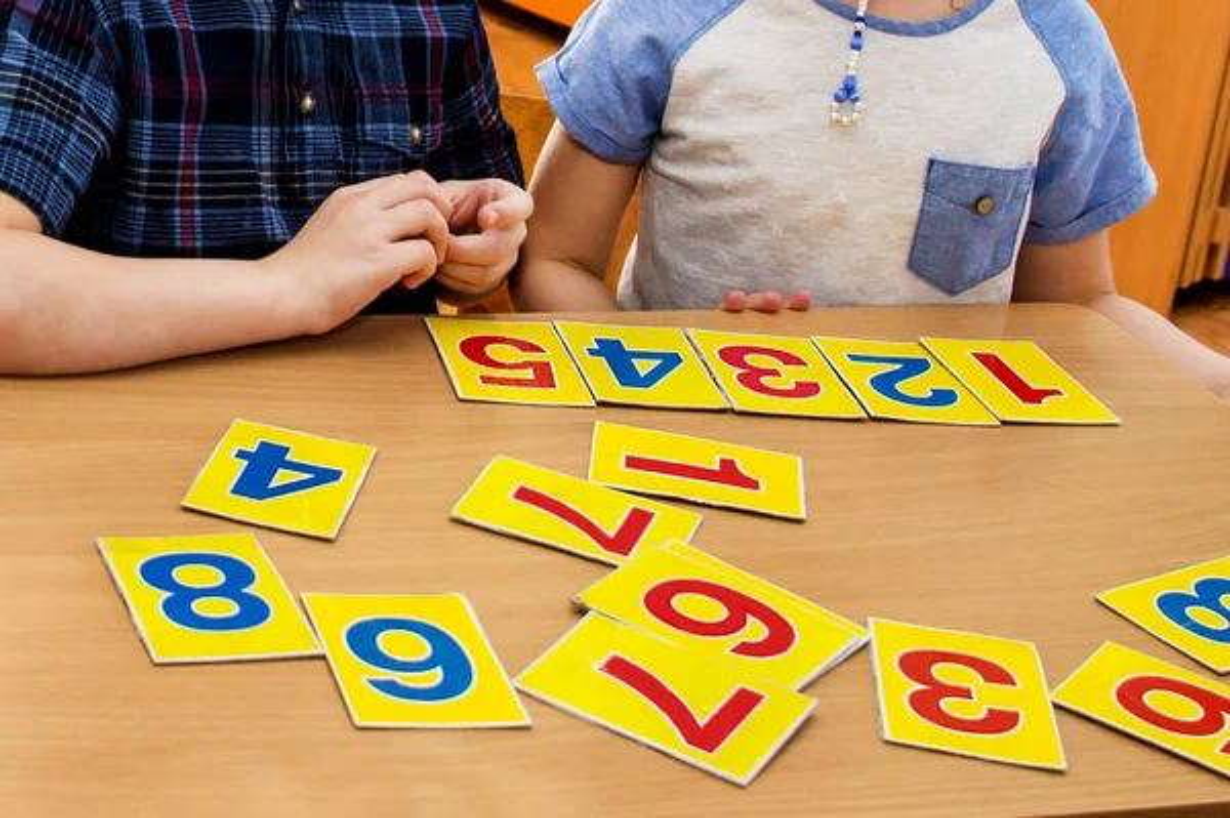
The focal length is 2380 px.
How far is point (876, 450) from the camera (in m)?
1.06
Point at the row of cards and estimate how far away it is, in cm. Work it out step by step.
Pixel: (759, 374)
Edges: (439, 349), (1116, 417)
Size in the image = sqrt((1116 - 439)**2 + (417 - 349)**2) = 680 px
True size ~ 32.2 cm
Distance = focal length * true size / size in the image = 2380 * 32.2 / 680 = 112.7 cm
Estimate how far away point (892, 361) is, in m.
1.16
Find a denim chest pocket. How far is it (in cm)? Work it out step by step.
Pixel: (968, 224)
Edges: (933, 285), (1001, 169)
Size in the image = sqrt((1001 - 933)**2 + (285 - 169)**2) = 134 px
True size ~ 7.5 cm
Distance = focal length * true size / size in the image = 2380 * 7.5 / 134 = 133.2 cm
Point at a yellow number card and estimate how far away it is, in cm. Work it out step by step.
Pixel: (667, 698)
Edges: (542, 657), (788, 739)
Size in the image = sqrt((788 - 542)**2 + (739 - 657)**2) = 259 px
True size ~ 9.4 cm
Distance = focal length * true size / size in the image = 2380 * 9.4 / 259 = 86.4 cm
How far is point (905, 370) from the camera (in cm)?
115.0
